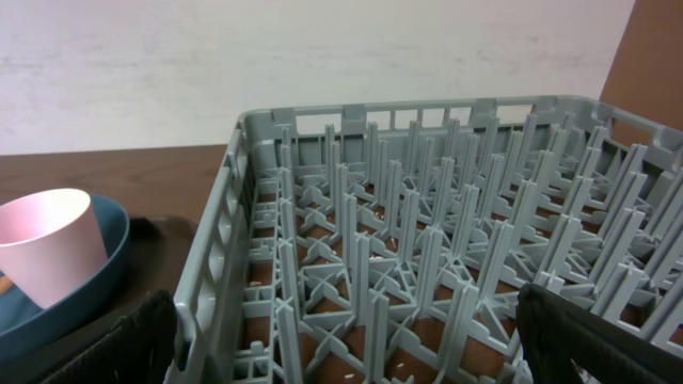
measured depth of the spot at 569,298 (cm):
28.5
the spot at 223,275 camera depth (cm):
25.0
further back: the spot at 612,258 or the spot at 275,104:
spot at 275,104
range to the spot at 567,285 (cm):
30.6
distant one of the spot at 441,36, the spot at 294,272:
spot at 441,36
